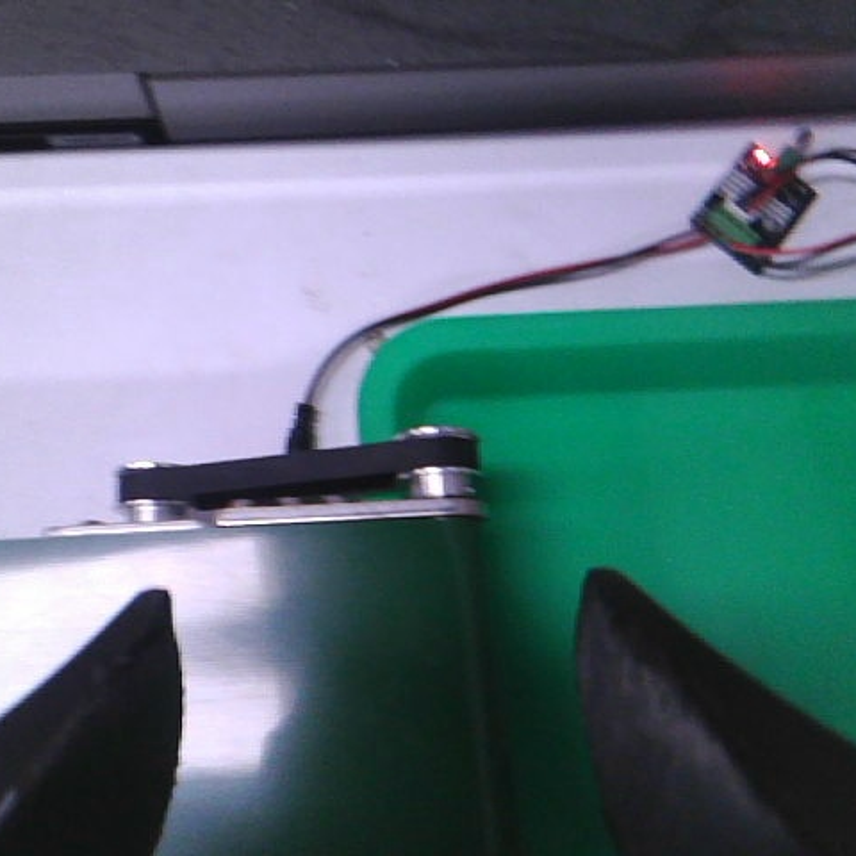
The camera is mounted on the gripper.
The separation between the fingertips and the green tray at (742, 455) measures 25.9 centimeters.
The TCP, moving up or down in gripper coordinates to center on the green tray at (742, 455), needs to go 6.4 centimeters down.
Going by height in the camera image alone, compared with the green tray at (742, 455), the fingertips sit lower.
